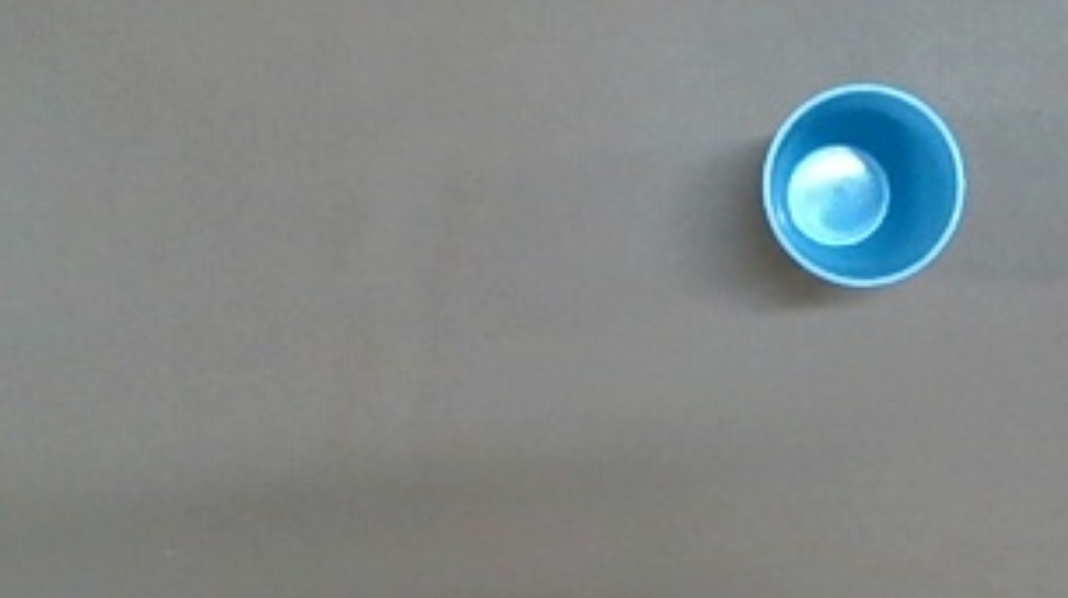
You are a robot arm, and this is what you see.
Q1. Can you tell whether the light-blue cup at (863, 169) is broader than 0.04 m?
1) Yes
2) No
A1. 1

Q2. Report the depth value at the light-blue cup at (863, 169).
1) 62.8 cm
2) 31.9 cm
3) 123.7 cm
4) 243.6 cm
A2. 1

